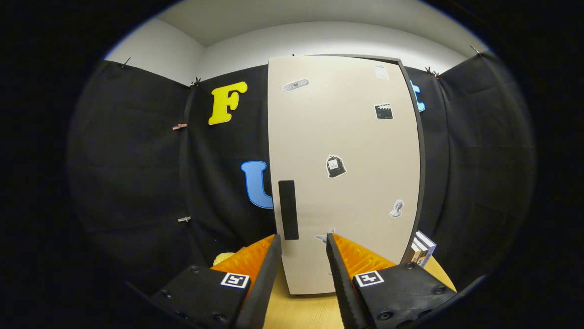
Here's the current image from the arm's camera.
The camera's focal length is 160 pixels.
lens-to-point x=207, y=147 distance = 92.9 centimetres
point x=241, y=159 z distance from camera = 89.9 centimetres
depth to point x=217, y=134 = 92.2 centimetres
